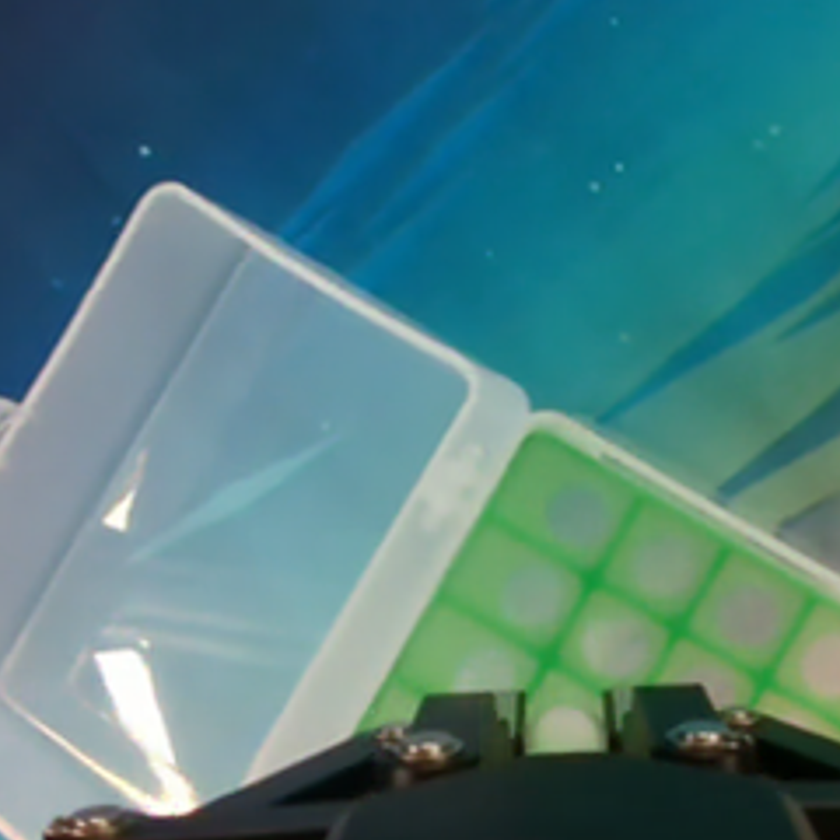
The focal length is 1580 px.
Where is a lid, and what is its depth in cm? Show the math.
Position in the image: (173, 589)
Edge pixels: (7, 832), (338, 284)
Size in pixels = √((338 - 7)² + (832 - 284)²) = 640 px
Actual size ≈ 15.6 cm
Depth = focal length × actual size / size in pixels = 1580 × 15.6 / 640 = 38.5 cm
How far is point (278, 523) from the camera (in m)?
0.419
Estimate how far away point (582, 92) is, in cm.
42.4
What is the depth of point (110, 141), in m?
0.427
